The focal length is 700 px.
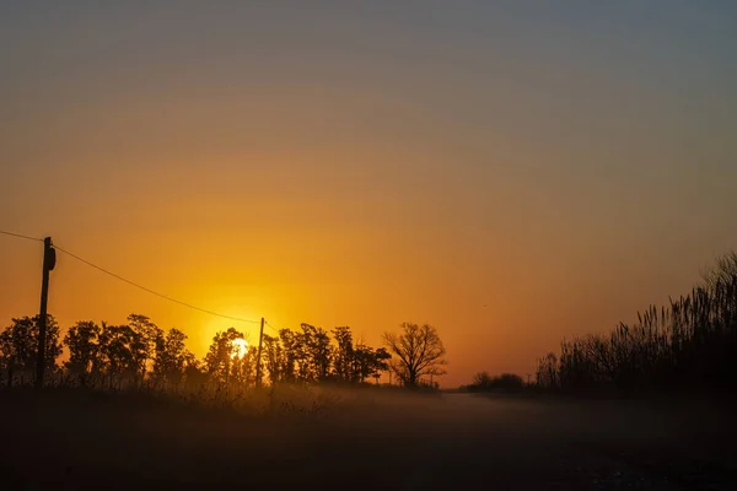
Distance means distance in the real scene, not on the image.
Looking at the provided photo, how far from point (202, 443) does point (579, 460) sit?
10.3 meters

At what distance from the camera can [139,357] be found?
54.5 meters

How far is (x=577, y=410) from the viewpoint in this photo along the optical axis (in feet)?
129

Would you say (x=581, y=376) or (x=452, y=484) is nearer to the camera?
(x=452, y=484)

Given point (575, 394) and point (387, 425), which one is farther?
point (575, 394)

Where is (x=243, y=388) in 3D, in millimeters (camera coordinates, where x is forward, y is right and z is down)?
(29891, -5324, 6111)

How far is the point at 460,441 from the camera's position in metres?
23.6

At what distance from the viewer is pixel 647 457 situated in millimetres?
19844

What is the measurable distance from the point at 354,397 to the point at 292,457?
27211 mm

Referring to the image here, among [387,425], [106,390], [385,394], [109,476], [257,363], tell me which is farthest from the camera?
[385,394]

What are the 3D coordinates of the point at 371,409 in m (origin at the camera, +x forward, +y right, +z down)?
(38.75, 0.17, 9.08)

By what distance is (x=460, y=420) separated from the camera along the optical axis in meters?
33.7

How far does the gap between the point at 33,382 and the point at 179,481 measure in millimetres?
10243

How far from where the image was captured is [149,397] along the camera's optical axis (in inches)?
923

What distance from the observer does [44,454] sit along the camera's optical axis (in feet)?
51.3

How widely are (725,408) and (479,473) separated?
13.8m

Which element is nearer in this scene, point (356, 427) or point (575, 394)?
point (356, 427)

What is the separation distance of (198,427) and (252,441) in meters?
2.24

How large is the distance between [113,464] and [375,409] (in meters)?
24.6

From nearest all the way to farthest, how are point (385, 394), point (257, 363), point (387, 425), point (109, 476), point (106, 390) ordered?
point (109, 476) → point (106, 390) → point (387, 425) → point (257, 363) → point (385, 394)

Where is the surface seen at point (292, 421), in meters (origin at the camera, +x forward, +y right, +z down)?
(24.98, -2.70, 6.29)

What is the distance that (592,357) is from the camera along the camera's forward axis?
48.1m

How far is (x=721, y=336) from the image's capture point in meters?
28.3
